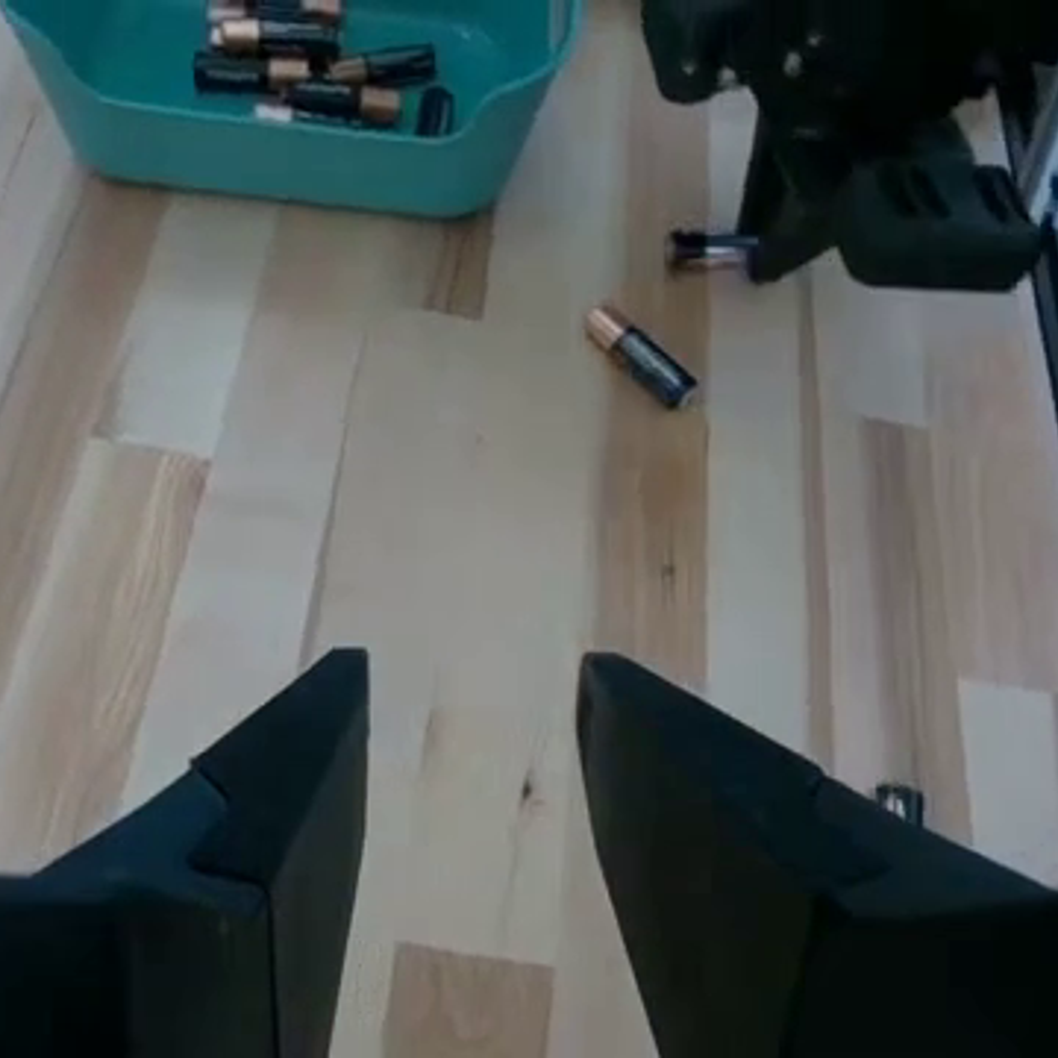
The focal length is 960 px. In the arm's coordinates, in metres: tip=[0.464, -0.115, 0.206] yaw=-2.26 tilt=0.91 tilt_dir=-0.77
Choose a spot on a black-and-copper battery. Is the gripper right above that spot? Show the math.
Black-and-copper battery: pixel (280, 45)
Where the gripper would land: (370, 958)
Offset right in the picture ≈ -0.045 m
Offset up in the picture ≈ 0.358 m
Picture right, in the arm's axes = (cos(yaw), sin(yaw)) = (cos(-2.26), sin(-2.26)) = (-0.636, -0.772)
Picture up, in the arm's axes = (-sin(yaw), cos(yaw)) = (0.772, -0.636)
Move = offset right × picture right + offset up × picture up = -0.045 × (-0.636, -0.772) + 0.358 × (0.772, -0.636) = (0.305, -0.193) m
Target = tip + move = (0.464, -0.115) + (0.305, -0.193) = (0.769, -0.308) m
Length of the move = √(0.305² + (-0.193)²) = 0.361 m
Lined up (within 0.02 m)? 0.361 ≥ 0.02, so no
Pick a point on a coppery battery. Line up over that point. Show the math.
Coppery battery: pixel (221, 72)
Where the gripper would land: (370, 958)
Offset right in the picture ≈ -0.069 m
Offset up in the picture ≈ 0.341 m
Picture right, in the arm's axes = (cos(yaw), sin(yaw)) = (cos(-2.26), sin(-2.26)) = (-0.636, -0.772)
Picture up, in the arm's axes = (-sin(yaw), cos(yaw)) = (0.772, -0.636)
Move = offset right × picture right + offset up × picture up = -0.069 × (-0.636, -0.772) + 0.341 × (0.772, -0.636) = (0.307, -0.164) m
Target = tip + move = (0.464, -0.115) + (0.307, -0.164) = (0.771, -0.279) m
Length of the move = √(0.307² + (-0.164)²) = 0.348 m
Lined up already (within 0.02 m)? 0.348 ≥ 0.02, so no
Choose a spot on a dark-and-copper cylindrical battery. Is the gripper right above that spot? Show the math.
Dark-and-copper cylindrical battery: pixel (612, 333)
Where the gripper would land: (370, 958)
Offset right in the picture ≈ 0.090 m
Offset up in the picture ≈ 0.219 m
Picture right, in the arm's axes = (cos(yaw), sin(yaw)) = (cos(-2.26), sin(-2.26)) = (-0.636, -0.772)
Picture up, in the arm's axes = (-sin(yaw), cos(yaw)) = (0.772, -0.636)
Move = offset right × picture right + offset up × picture up = 0.090 × (-0.636, -0.772) + 0.219 × (0.772, -0.636) = (0.112, -0.209) m
Target = tip + move = (0.464, -0.115) + (0.112, -0.209) = (0.576, -0.324) m
Length of the move = √(0.112² + (-0.209)²) = 0.237 m
Lined up (within 0.02 m)? 0.237 ≥ 0.02, so no
